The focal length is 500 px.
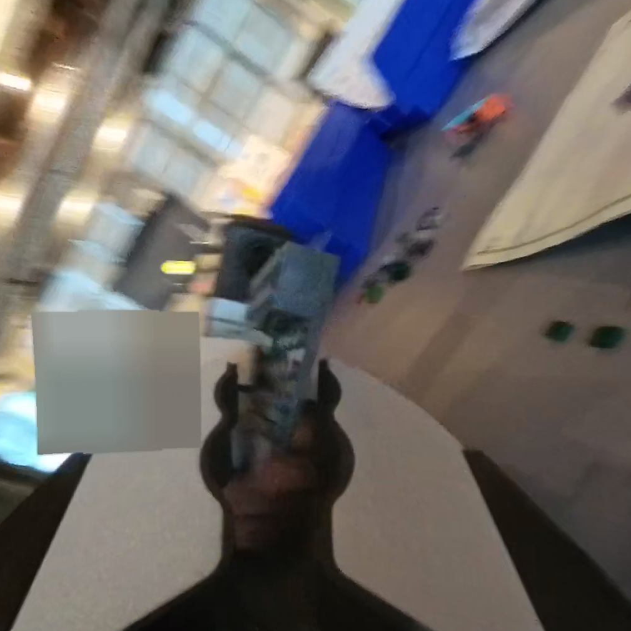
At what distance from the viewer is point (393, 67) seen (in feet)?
2.074

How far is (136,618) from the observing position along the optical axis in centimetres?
5.7

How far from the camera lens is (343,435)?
0.317 feet

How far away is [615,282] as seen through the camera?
0.216 m

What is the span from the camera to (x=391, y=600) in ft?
0.206

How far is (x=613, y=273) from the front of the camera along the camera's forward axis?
0.719 feet

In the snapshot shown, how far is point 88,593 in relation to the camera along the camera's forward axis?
0.199ft

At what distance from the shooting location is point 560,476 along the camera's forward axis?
0.177 meters

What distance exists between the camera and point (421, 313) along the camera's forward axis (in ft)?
1.162
